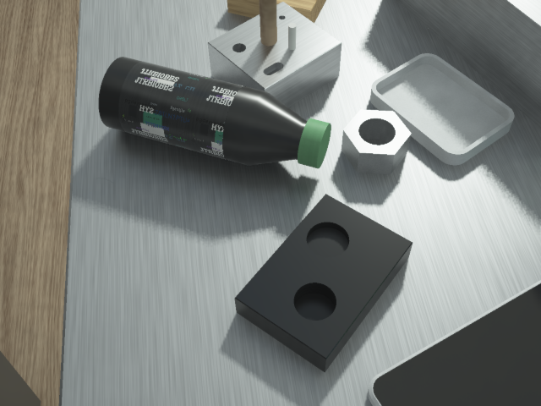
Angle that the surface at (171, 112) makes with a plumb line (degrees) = 40
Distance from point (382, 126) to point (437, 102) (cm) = 6
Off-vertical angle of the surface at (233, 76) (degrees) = 0
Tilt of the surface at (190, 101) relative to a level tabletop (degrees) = 27
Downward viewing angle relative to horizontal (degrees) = 53
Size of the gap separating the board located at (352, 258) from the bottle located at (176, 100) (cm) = 2
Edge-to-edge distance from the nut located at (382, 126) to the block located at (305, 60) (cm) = 5
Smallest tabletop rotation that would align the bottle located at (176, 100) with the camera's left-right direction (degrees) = 20
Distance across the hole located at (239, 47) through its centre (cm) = 1
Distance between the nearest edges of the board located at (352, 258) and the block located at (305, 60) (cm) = 9
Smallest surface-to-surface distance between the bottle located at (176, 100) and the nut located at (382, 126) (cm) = 1
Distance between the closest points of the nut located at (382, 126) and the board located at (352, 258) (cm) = 4
